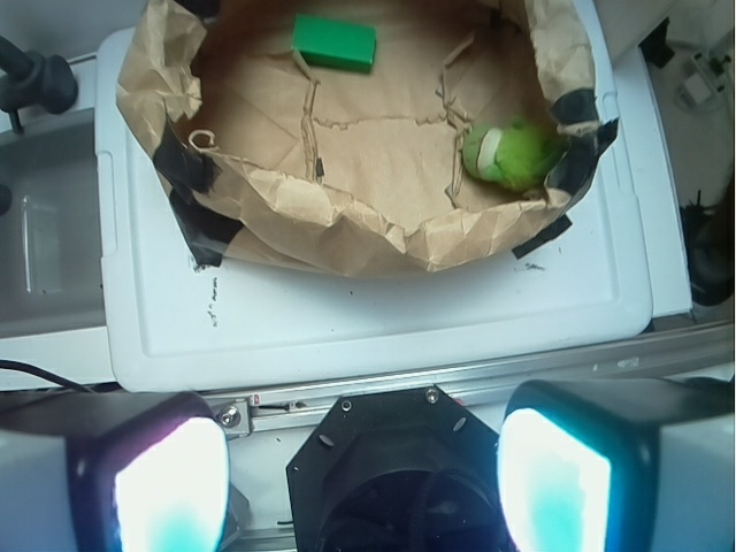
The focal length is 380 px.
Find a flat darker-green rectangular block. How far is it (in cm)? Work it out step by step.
Pixel: (334, 43)
Endpoints: (292, 37), (375, 51)
Size in the image = √((375 - 292)² + (51 - 37)²) = 84 px
Physical size ≈ 6.4 cm
Distance = focal length · physical size / size in the image = 380 · 6.4 / 84 = 29.0 cm
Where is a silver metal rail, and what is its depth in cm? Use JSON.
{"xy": [482, 384], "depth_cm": 28.3}
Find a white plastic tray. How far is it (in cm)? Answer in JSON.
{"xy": [345, 328], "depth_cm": 28.4}
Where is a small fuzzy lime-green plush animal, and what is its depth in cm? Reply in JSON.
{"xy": [514, 152], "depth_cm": 24.4}
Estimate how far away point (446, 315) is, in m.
0.286
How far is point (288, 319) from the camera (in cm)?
28.4
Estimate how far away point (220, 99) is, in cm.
29.3
